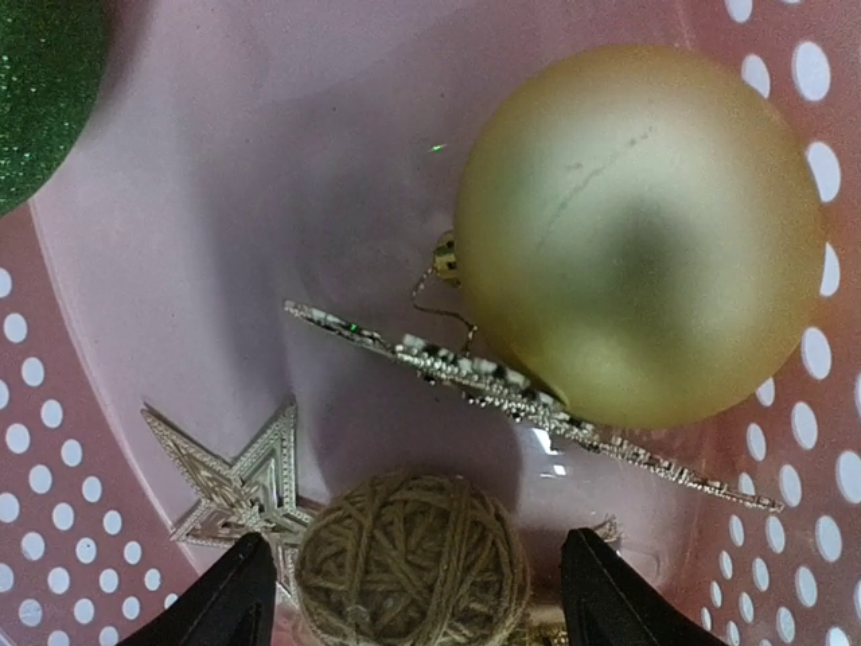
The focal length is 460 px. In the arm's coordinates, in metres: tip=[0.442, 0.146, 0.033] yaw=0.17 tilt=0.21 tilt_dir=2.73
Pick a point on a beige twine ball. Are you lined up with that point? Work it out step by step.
Beige twine ball: pixel (413, 559)
Where the gripper would land: (418, 559)
Offset right in the picture ≈ 0.000 m
Offset up in the picture ≈ 0.006 m
Picture right, in the arm's axes = (cos(yaw), sin(yaw)) = (cos(0.17), sin(0.17)) = (0.986, 0.169)
Picture up, in the arm's axes = (-sin(yaw), cos(yaw)) = (-0.169, 0.986)
Move = offset right · picture right + offset up · picture up = 0.000 · (0.986, 0.169) + 0.006 · (-0.169, 0.986) = (-0.001, 0.006) m
Goal = tip + move = (0.442, 0.146) + (-0.001, 0.006) = (0.441, 0.152) m
Length of the move = √((-0.001)² + 0.006²) = 0.006 m
Lined up (within 0.02 m)? 0.006 < 0.02, so yes
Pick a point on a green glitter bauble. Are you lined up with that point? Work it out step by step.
Green glitter bauble: pixel (51, 97)
Where the gripper would land: (418, 559)
Offset right in the picture ≈ -0.070 m
Offset up in the picture ≈ 0.101 m
Picture right, in the arm's axes = (cos(yaw), sin(yaw)) = (cos(0.17), sin(0.17)) = (0.986, 0.169)
Picture up, in the arm's axes = (-sin(yaw), cos(yaw)) = (-0.169, 0.986)
Move = offset right · picture right + offset up · picture up = -0.070 · (0.986, 0.169) + 0.101 · (-0.169, 0.986) = (-0.086, 0.088) m
Goal = tip + move = (0.442, 0.146) + (-0.086, 0.088) = (0.356, 0.234) m
Length of the move = √((-0.086)² + 0.088²) = 0.123 m
Lined up (within 0.02 m)? 0.123 ≥ 0.02, so no
